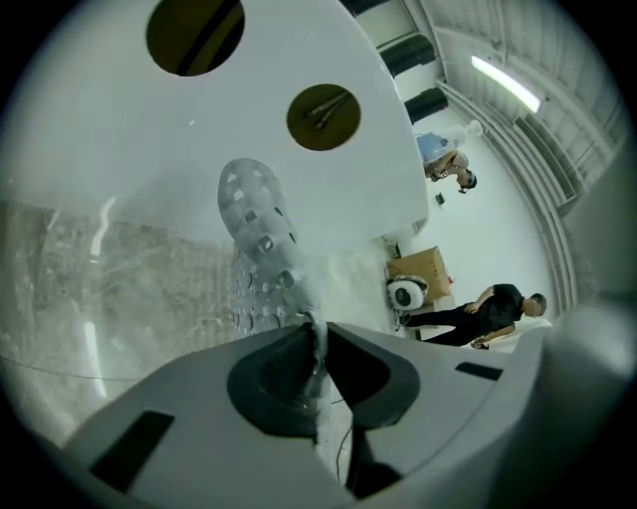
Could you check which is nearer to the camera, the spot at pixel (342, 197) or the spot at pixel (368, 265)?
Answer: The spot at pixel (342, 197)
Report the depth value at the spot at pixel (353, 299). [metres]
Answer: Around 0.918 meters
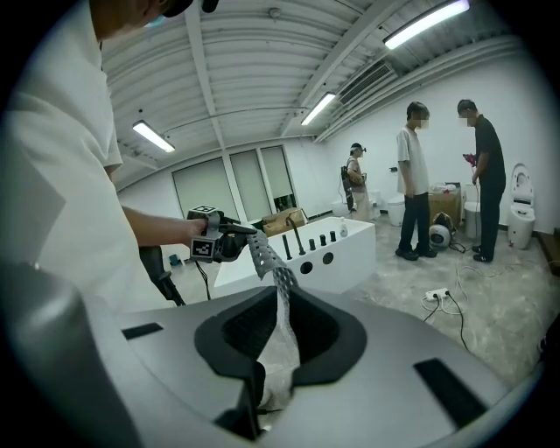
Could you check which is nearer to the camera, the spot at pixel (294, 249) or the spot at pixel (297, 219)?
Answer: The spot at pixel (294, 249)
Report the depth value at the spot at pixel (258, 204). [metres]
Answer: Around 3.845 meters
